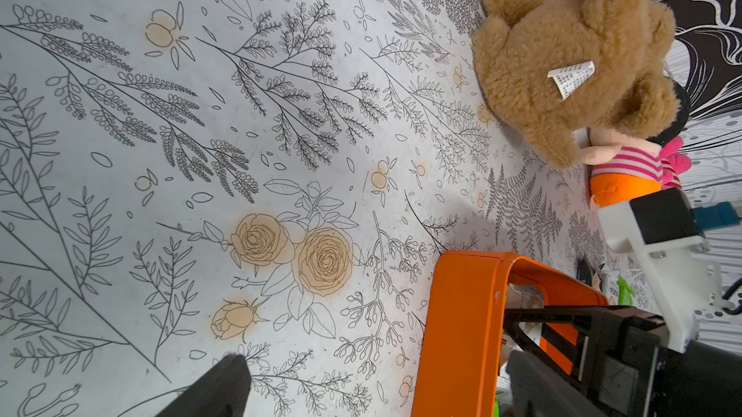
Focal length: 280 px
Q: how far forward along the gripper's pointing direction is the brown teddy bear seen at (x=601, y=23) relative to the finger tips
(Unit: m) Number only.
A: 0.174
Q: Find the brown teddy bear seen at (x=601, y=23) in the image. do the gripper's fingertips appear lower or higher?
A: lower
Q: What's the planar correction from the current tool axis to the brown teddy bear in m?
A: 0.166 to the right, then 0.107 up
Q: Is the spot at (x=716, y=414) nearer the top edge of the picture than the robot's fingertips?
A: no
